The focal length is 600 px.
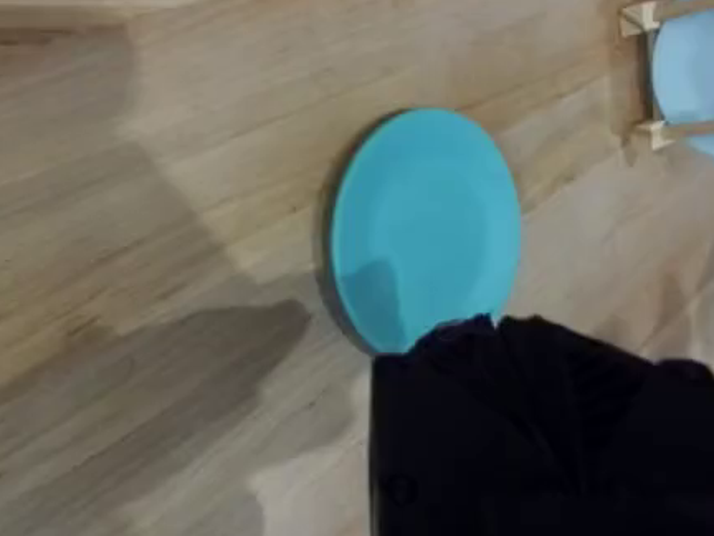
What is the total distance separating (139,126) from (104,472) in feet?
0.380

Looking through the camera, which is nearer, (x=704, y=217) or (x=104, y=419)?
(x=104, y=419)

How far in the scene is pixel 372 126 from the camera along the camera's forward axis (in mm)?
256

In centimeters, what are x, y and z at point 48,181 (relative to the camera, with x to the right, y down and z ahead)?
(-9.4, -2.6, 18.5)

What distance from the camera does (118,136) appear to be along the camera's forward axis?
0.196 metres

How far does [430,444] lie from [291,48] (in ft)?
0.526

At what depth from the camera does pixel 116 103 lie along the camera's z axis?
19.4cm

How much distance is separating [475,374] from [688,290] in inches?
13.78

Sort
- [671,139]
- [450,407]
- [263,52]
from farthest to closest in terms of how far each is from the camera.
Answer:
[671,139] → [263,52] → [450,407]

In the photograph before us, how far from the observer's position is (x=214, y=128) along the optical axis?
0.703 feet

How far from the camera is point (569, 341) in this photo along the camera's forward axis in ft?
0.551

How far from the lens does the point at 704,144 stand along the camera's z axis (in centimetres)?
36.1

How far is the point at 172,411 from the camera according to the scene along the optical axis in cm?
21.4

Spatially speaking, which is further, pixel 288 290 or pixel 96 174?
pixel 288 290

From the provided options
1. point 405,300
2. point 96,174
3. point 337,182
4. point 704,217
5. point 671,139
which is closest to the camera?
point 96,174

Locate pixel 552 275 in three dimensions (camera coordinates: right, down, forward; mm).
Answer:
(111, 4, 340)

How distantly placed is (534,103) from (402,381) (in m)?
0.214

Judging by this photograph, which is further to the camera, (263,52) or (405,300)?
(405,300)

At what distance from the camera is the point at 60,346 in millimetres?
190

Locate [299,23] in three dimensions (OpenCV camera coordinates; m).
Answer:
(-0.022, -0.092, 0.231)

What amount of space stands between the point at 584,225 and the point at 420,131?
14.3 cm

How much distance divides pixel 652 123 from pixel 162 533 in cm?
34.6

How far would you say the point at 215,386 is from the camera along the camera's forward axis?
22.3cm
